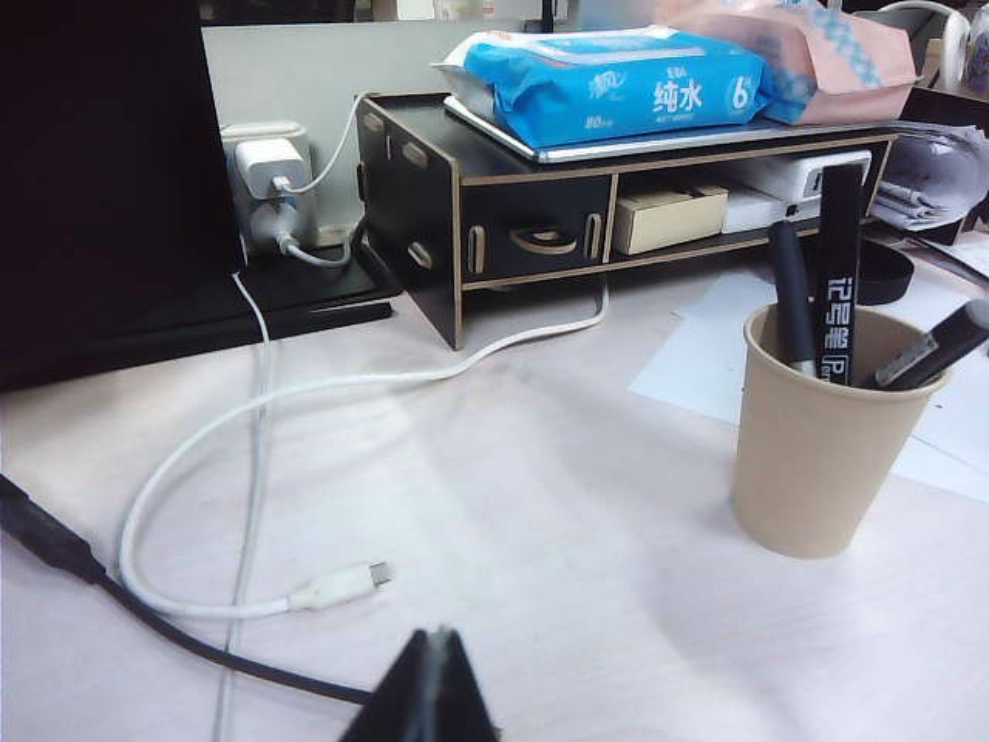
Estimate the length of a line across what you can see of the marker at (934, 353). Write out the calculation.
Real size ≈ 1.3 cm
Endpoints: (921, 336), (945, 368)
Size in the image = √((945 - 921)² + (368 - 336)²) = 40 px
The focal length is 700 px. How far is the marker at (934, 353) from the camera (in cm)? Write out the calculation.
Depth = focal length · real size / size in the image = 700 · 1.3 / 40 = 22.8 cm
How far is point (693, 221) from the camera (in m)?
0.490
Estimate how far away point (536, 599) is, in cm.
28.0
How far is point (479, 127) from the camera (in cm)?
46.0
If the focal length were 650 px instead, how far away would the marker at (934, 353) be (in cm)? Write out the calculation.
Depth = focal length · real size / size in the image = 650 · 1.3 / 40 = 21.1 cm
